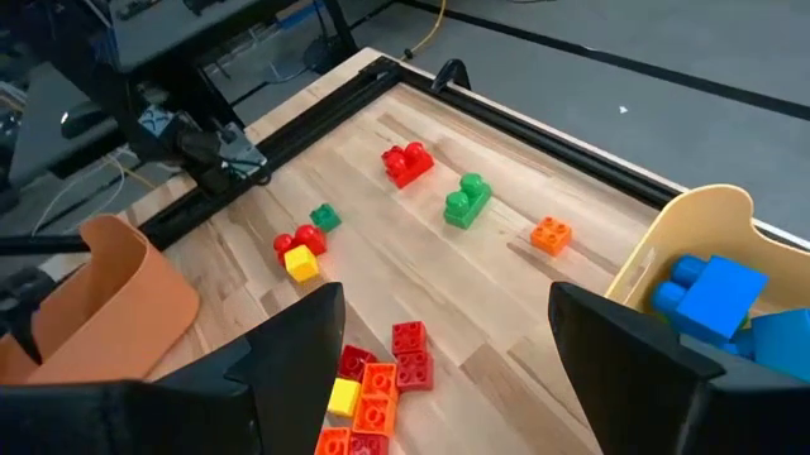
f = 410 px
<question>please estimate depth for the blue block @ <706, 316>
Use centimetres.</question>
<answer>30.4 centimetres</answer>
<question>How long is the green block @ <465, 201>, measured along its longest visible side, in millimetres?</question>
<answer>67 millimetres</answer>
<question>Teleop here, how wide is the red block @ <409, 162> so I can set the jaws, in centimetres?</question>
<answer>6.2 centimetres</answer>
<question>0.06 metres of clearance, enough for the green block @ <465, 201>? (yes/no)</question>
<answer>Yes</answer>
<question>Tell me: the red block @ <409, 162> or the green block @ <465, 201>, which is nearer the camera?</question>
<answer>The green block</answer>
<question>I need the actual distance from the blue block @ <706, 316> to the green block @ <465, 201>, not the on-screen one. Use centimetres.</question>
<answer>26.4 centimetres</answer>
